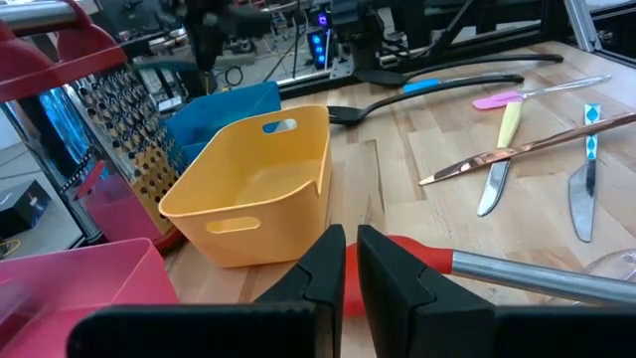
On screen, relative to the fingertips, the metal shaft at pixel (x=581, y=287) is lower.
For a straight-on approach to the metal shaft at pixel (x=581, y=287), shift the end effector 13.8 centimeters right and 6.2 centimeters down.
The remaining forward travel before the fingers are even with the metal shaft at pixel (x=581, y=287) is 5.3 centimeters.
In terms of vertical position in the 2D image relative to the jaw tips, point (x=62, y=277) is further down.
